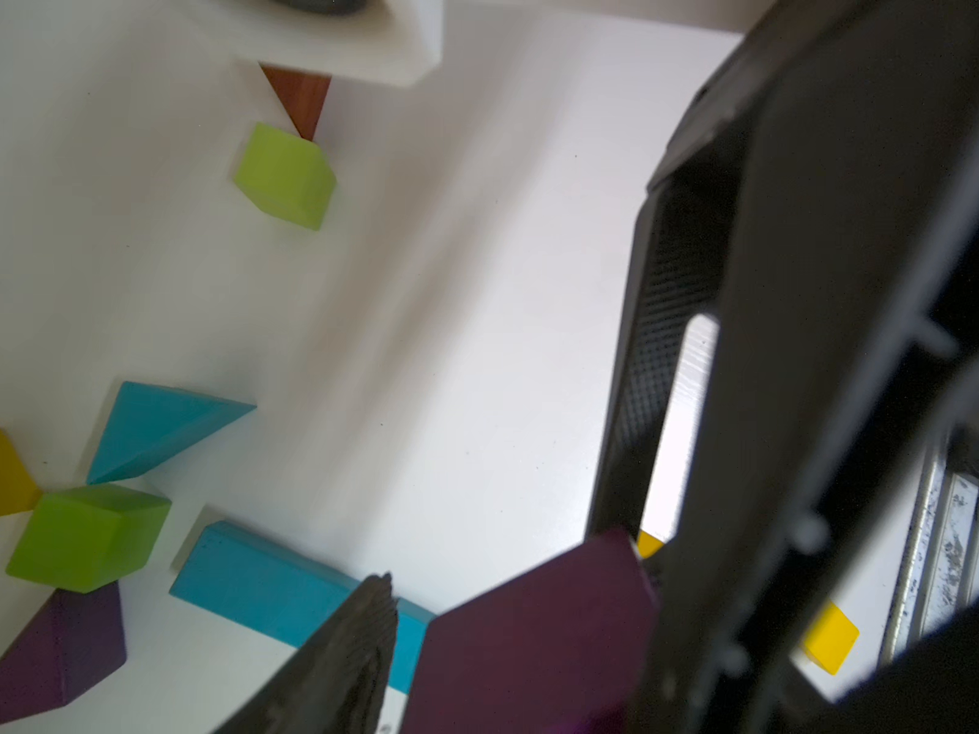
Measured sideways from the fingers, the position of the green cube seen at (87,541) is 180 millimetres to the left.
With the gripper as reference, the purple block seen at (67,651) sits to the left.
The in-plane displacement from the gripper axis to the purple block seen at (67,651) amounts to 185 millimetres to the left and 77 millimetres down.
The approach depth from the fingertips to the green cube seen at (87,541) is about 53 millimetres.
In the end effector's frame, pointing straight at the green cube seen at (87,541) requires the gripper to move down.
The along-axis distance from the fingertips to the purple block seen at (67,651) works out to 33 millimetres.
